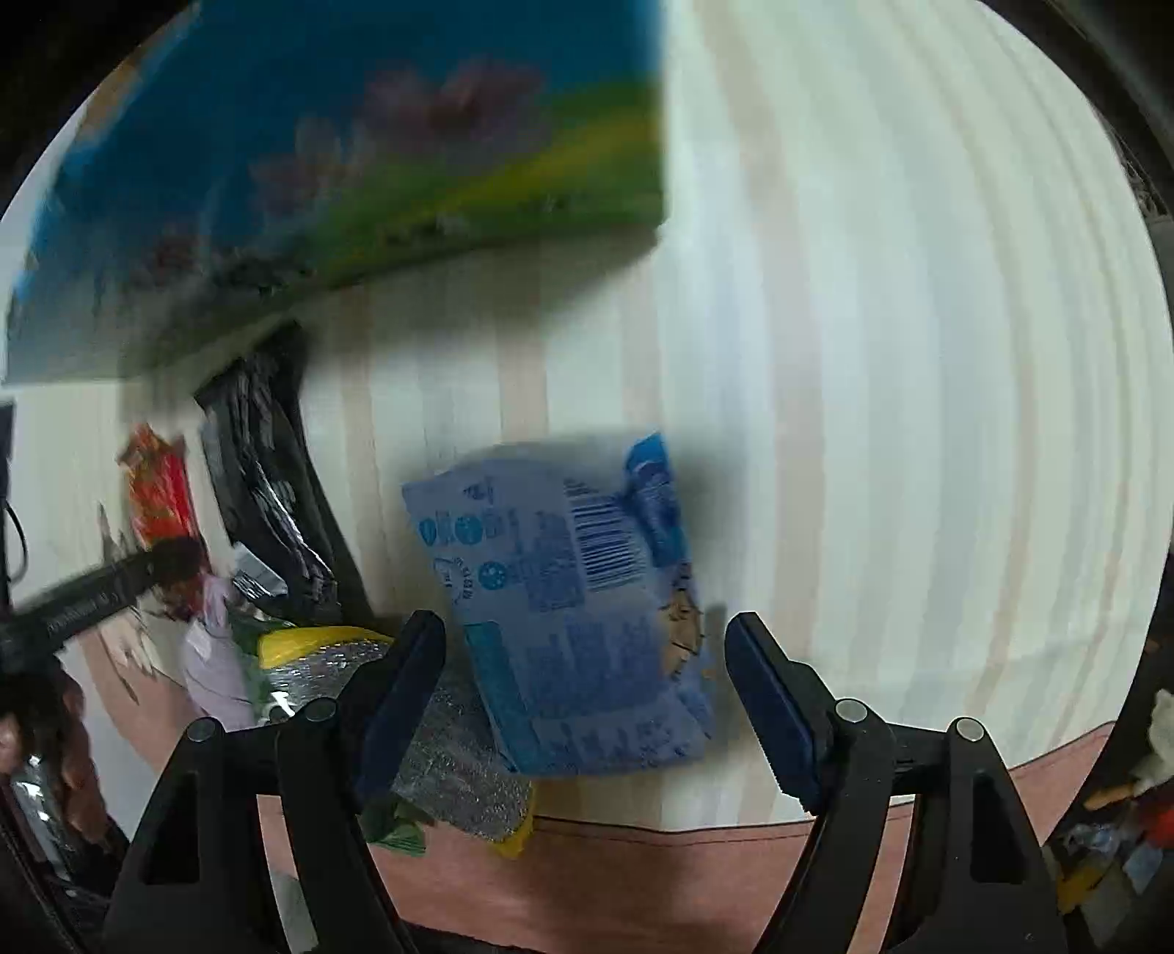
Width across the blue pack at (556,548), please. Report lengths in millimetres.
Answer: 65 millimetres
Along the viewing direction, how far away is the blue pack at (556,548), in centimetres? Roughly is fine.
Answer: 12 centimetres
